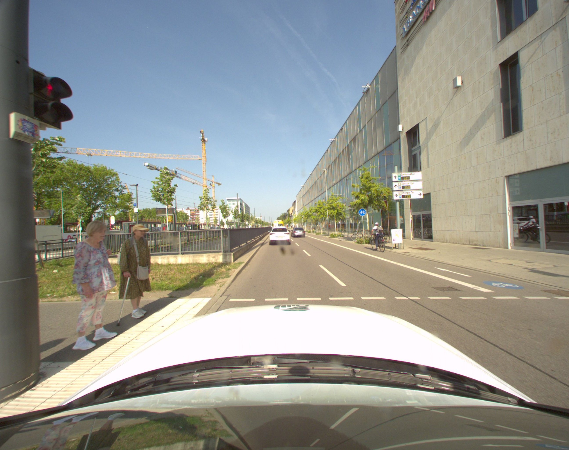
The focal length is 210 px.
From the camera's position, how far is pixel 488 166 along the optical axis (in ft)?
36.9

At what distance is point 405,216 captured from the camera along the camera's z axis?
61.0 ft

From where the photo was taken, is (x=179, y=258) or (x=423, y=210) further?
(x=423, y=210)

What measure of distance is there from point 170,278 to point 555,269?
12058 millimetres

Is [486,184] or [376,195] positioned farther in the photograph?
[376,195]

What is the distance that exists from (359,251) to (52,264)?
50.9 ft

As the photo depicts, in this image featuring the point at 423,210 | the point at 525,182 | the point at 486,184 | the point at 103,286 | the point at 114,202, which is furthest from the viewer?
the point at 114,202

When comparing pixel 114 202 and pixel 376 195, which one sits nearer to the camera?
pixel 376 195

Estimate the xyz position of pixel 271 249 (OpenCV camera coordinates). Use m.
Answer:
(-1.24, 1.89, 15.58)

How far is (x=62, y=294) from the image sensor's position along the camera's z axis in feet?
17.3

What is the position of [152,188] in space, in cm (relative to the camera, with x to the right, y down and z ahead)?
(-1104, -284, 1733)

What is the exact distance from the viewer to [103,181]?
2032 inches

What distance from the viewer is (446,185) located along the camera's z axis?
46.0 feet

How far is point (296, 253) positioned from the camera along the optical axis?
13.0m

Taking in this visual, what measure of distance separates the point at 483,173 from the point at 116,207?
62113mm

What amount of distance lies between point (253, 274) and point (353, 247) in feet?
36.5

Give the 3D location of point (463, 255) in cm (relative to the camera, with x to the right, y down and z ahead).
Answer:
(808, 147, 986)

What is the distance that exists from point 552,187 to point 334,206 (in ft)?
62.8

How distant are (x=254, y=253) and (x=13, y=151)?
1074 cm

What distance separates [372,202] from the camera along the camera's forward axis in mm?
18038

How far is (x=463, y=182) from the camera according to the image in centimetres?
1277

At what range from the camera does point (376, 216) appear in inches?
970

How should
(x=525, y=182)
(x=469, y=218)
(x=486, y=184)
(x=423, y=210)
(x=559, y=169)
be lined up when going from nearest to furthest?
1. (x=559, y=169)
2. (x=525, y=182)
3. (x=486, y=184)
4. (x=469, y=218)
5. (x=423, y=210)
